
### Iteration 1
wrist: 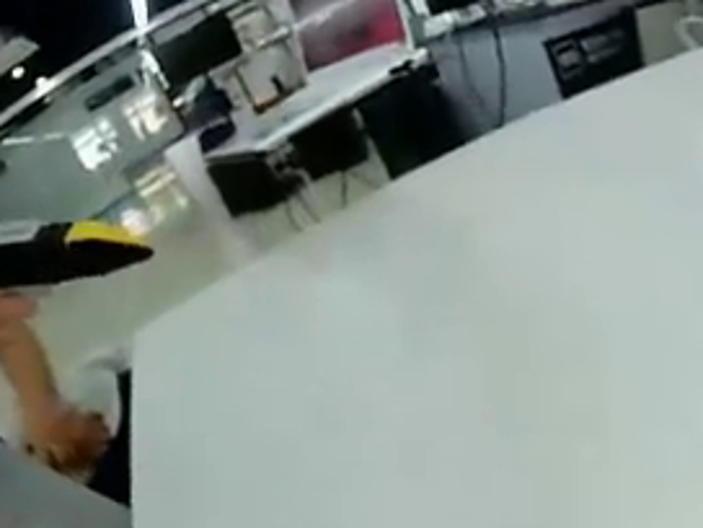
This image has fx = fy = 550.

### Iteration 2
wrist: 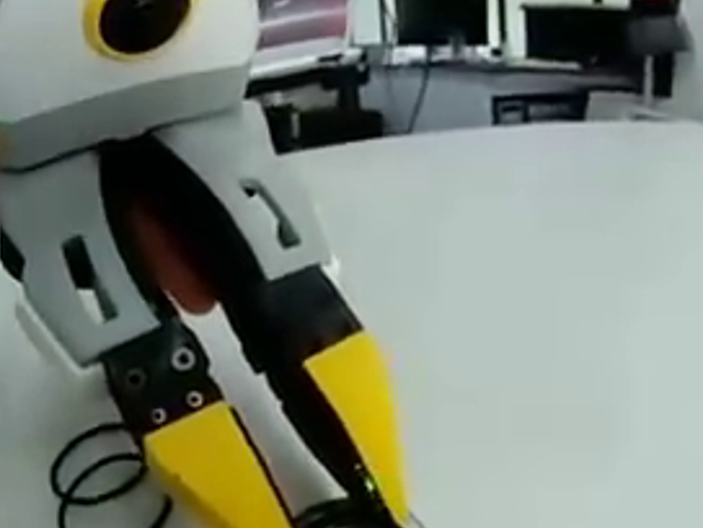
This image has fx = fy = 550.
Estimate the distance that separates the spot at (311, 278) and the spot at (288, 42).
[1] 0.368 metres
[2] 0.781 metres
[2]
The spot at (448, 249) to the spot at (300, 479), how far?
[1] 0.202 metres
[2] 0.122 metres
[1]
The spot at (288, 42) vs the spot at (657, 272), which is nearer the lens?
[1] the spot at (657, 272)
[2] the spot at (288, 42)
[1]
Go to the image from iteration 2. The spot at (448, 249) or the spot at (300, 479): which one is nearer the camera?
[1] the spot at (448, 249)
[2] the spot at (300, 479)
[2]
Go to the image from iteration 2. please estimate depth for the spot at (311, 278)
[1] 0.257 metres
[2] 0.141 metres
[2]
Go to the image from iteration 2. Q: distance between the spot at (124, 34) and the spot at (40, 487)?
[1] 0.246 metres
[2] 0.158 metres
[2]
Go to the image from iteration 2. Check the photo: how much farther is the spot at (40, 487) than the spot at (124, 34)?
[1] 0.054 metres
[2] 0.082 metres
[1]
